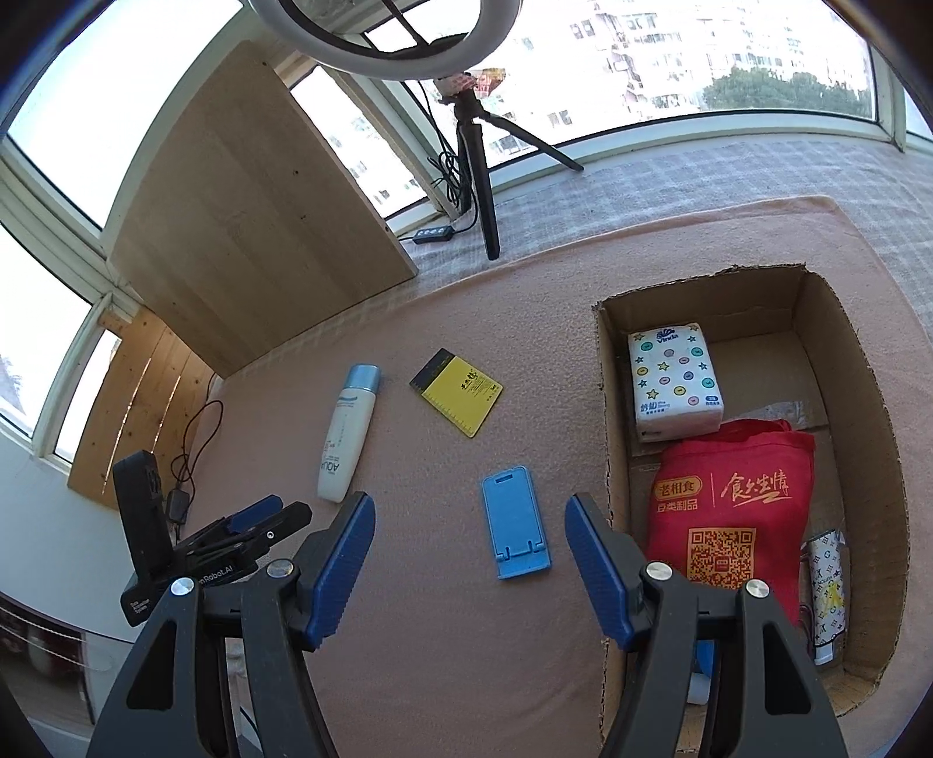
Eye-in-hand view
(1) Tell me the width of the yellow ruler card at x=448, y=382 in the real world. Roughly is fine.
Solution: around 5 cm
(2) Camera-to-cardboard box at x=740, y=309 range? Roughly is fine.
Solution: around 19 cm
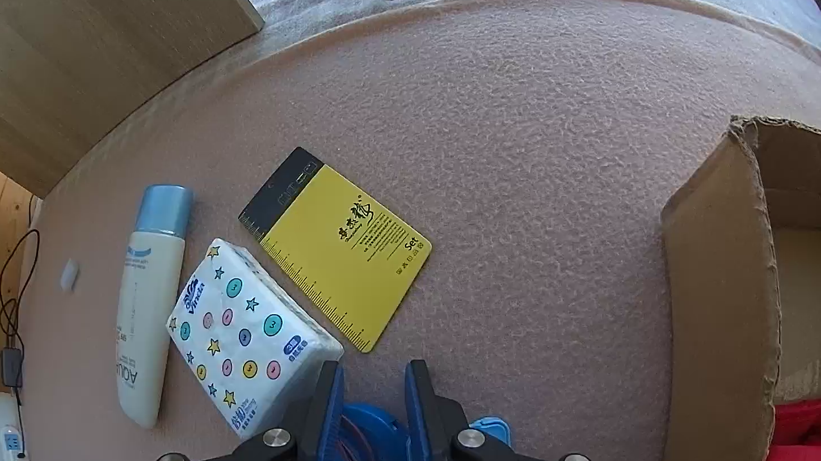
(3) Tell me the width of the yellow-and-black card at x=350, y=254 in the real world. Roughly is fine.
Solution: around 5 cm
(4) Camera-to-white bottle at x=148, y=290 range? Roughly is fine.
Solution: around 16 cm
